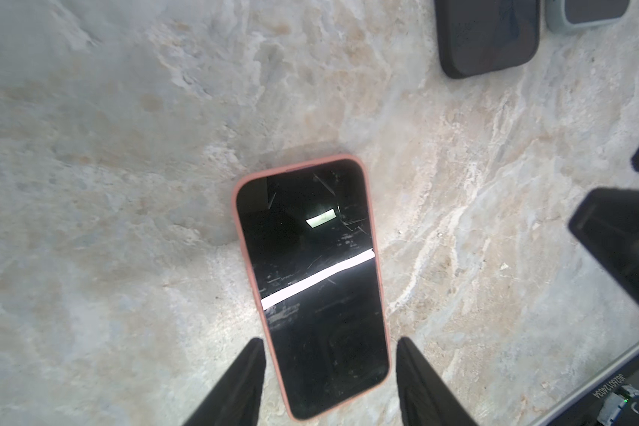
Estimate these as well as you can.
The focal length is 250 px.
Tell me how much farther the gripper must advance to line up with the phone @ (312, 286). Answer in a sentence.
In the gripper's forward direction, the gap from the tips to the phone @ (312, 286) measures 2.0 in.
